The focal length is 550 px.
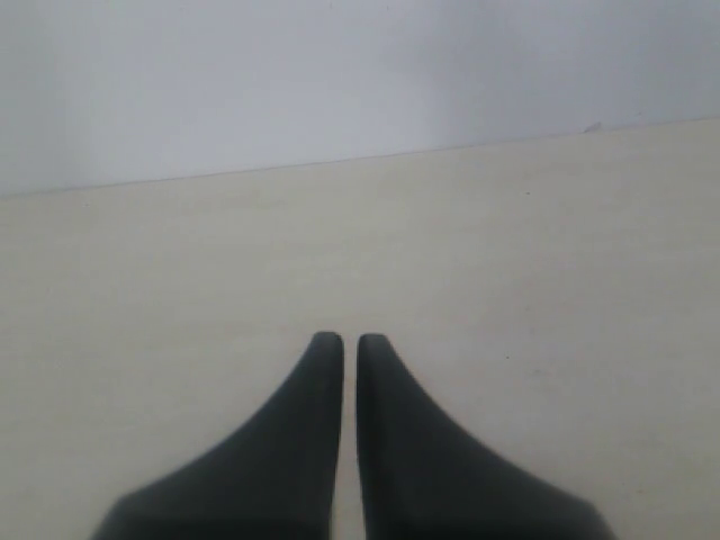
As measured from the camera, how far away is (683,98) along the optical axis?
2.156ft

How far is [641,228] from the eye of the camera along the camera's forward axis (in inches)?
19.34

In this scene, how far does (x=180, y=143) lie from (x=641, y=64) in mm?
521

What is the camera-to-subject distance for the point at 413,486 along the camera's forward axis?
6.1cm

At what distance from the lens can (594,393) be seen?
33.7 cm

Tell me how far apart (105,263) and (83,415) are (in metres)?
0.183

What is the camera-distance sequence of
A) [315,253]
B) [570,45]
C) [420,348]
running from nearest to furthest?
[420,348] < [315,253] < [570,45]

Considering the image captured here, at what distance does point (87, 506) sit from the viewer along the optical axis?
0.981ft

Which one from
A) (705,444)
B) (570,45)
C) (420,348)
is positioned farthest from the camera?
(570,45)

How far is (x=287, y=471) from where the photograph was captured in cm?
6.4

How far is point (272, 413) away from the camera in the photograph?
0.270 feet

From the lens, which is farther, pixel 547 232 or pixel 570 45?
pixel 570 45

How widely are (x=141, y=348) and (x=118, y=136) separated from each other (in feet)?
0.965

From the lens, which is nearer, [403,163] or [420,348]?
[420,348]

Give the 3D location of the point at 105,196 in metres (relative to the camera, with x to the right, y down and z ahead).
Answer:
(-0.280, -0.054, 0.618)

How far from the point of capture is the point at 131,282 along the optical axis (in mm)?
474

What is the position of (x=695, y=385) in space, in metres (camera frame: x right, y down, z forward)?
(0.204, 0.085, 0.338)

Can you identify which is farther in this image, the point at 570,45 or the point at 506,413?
the point at 570,45

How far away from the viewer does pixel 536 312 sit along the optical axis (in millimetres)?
402

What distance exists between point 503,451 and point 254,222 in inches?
12.95

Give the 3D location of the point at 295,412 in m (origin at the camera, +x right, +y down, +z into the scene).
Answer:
(-0.009, 0.025, 0.082)

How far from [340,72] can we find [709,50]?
41.6 centimetres
